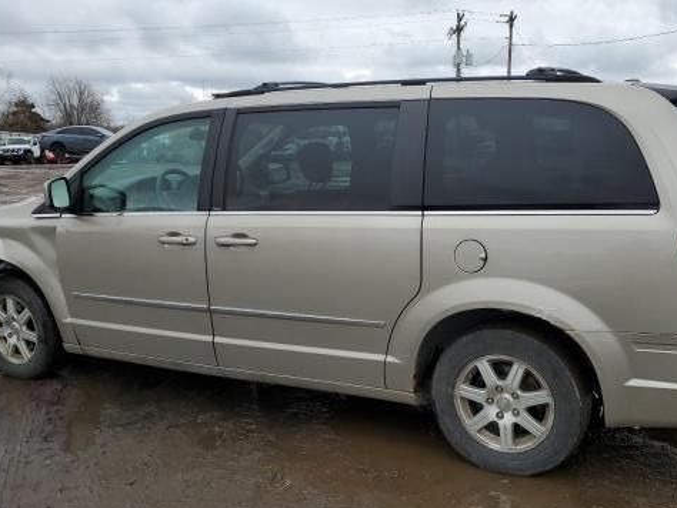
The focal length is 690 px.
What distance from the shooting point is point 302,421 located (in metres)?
3.90

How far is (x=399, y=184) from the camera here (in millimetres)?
3289

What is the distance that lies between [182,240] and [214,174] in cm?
40

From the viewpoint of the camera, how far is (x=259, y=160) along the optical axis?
373 cm

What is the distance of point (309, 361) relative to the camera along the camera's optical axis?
3.56 meters

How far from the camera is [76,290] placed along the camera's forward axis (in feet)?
14.0

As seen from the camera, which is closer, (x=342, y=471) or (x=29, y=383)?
(x=342, y=471)

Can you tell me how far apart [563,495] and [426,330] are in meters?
0.96

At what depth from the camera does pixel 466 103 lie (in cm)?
327

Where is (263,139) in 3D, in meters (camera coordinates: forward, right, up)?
(3.73, -0.40, 0.61)

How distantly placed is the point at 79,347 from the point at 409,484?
2.33 meters

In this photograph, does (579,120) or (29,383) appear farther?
(29,383)

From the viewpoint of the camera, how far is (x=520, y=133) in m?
3.11

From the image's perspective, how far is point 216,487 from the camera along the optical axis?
3213 millimetres

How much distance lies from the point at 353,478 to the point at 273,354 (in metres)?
0.79

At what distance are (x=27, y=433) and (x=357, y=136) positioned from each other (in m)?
2.43

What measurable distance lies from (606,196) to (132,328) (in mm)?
2718

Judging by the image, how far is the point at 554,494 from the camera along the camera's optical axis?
3.03 m

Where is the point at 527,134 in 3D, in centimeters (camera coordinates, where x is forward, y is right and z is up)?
(309, 85, 54)

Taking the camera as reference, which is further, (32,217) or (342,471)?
(32,217)

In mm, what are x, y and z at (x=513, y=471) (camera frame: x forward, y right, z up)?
(3170, 816, -1016)
